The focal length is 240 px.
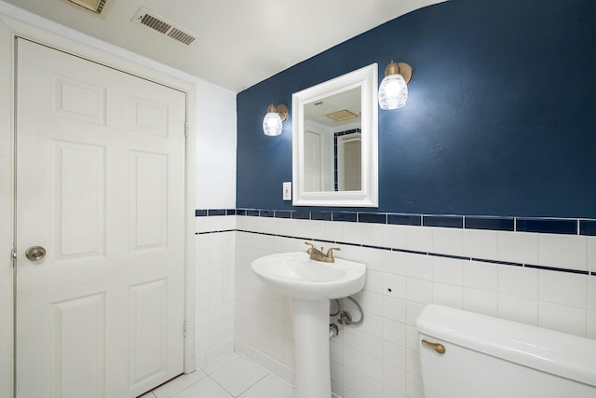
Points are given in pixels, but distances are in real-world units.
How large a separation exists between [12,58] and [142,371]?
1810 millimetres

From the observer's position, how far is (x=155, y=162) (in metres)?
1.58

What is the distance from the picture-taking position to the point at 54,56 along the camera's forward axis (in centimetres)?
124

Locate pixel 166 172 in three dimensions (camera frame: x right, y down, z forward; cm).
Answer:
(-89, -18, 163)

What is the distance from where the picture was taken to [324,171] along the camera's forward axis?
1.50 meters

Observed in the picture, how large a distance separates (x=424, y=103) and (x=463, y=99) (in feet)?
0.50

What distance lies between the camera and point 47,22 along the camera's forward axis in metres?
1.22

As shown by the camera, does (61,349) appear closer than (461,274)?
No

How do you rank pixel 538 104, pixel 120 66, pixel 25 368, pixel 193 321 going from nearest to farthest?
pixel 538 104 < pixel 25 368 < pixel 120 66 < pixel 193 321

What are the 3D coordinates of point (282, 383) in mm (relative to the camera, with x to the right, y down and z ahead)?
(-103, 1238, 1629)

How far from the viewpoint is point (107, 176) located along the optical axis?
1390mm

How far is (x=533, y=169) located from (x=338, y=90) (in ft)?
3.20

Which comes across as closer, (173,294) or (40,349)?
(40,349)

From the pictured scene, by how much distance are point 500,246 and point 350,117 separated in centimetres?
92

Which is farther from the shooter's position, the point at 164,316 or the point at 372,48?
the point at 164,316

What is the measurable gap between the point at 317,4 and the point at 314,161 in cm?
79

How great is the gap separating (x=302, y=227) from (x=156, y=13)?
1380 millimetres

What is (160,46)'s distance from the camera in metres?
1.45

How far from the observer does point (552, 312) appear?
0.88m

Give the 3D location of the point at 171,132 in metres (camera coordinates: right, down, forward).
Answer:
(-0.86, -0.45, 1.66)

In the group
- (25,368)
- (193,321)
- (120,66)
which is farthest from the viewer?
(193,321)

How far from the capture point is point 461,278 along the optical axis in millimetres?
1045

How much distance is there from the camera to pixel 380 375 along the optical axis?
125cm
